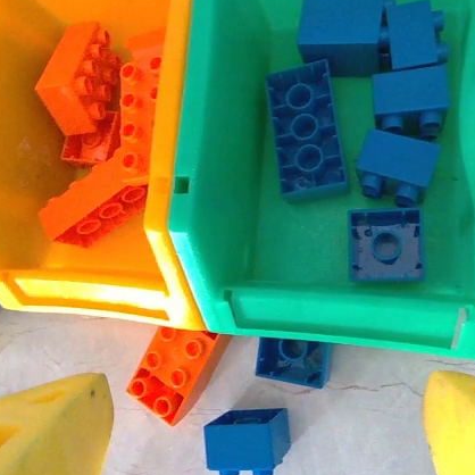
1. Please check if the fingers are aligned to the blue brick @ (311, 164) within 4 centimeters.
Yes
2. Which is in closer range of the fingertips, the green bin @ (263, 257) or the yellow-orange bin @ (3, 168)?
The green bin
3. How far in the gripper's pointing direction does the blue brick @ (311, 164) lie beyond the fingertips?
Around 14.1 centimeters
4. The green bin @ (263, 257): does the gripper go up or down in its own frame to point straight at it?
Down
